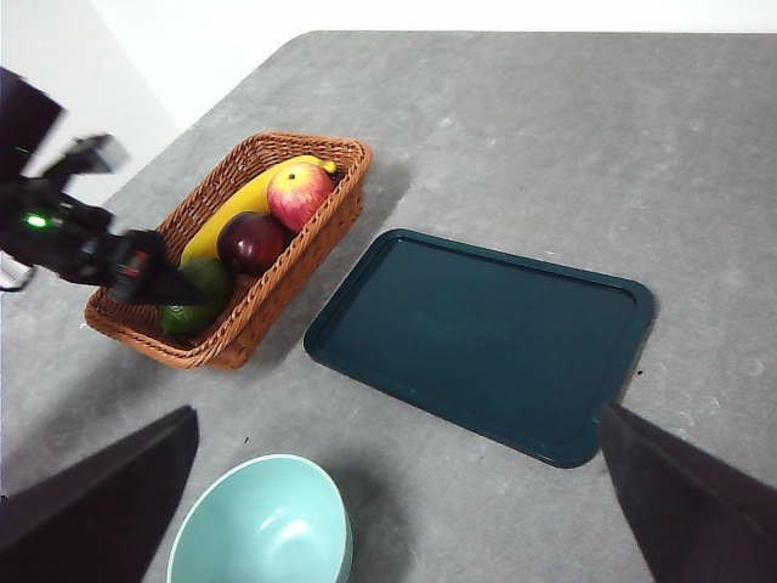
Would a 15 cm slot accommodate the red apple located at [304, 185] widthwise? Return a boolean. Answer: True
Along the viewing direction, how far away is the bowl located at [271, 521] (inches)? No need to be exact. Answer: Somewhere near 15 in.
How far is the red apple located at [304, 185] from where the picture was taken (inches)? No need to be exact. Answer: It's roughly 21 in from the lens.
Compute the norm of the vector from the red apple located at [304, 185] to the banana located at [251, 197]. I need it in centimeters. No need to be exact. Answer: Roughly 8 cm.
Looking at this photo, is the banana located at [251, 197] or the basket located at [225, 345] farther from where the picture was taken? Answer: The banana, I'd say.
